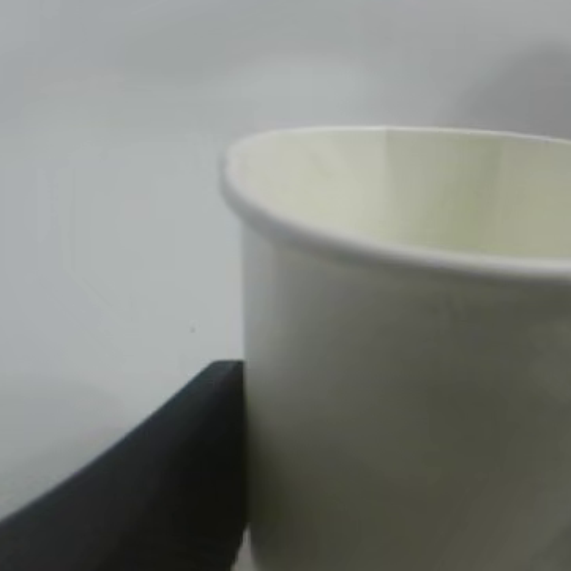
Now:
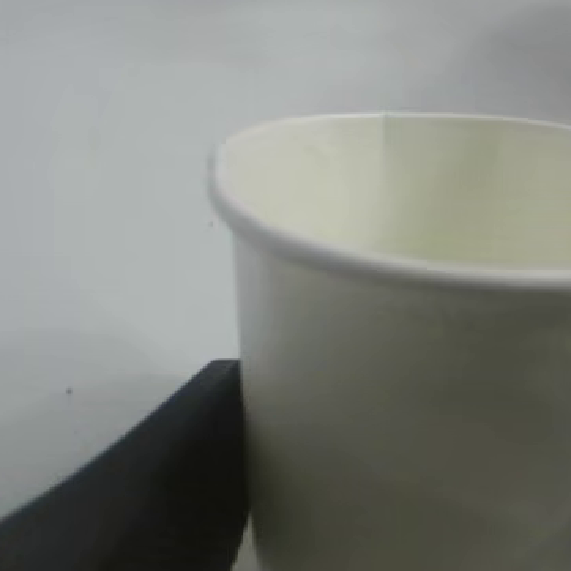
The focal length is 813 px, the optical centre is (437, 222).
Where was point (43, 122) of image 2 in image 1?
[15, 224]
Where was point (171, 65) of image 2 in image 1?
[144, 149]
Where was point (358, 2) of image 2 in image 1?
[334, 62]
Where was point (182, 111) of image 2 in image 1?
[157, 201]
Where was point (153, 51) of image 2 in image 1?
[126, 134]
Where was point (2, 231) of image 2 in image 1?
out of view
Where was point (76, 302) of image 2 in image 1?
[55, 430]
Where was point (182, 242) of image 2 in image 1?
[161, 352]
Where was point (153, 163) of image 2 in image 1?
[129, 263]
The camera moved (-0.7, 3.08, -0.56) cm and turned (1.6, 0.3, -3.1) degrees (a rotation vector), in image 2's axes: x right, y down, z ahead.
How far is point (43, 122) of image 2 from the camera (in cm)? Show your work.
Match in image 1: (15, 224)
Lens distortion: small
Corrected for the turn = (15, 224) rotated by (-1.6, -0.3, 3.1) degrees = (9, 224)
Disparity in y = 224 - 122 = 102 px
Pixels from centre = 224 - 222 = 2 px
Depth = (focal length * move down - pixels from centre * move ahead) / disparity = (813 * 3.08 - 2 * (-0.56)) / 102 = (2504.04 - (-1.12)) / 102 = 2505.16 / 102 = 24.6 cm
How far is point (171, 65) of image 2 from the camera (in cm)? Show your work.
Match in image 1: (144, 149)
Lens distortion: small
Corrected for the turn = (144, 149) rotated by (-1.6, -0.3, 3.1) degrees = (144, 156)
Disparity in y = 156 - 65 = 91 px
Pixels from centre = 156 - 222 = -66 px
Depth = (focal length * move down - pixels from centre * move ahead) / disparity = (813 * 3.08 - (-66) * (-0.56)) / 91 = (2504.04 - 36.96) / 91 = 2467.08 / 91 = 27.1 cm
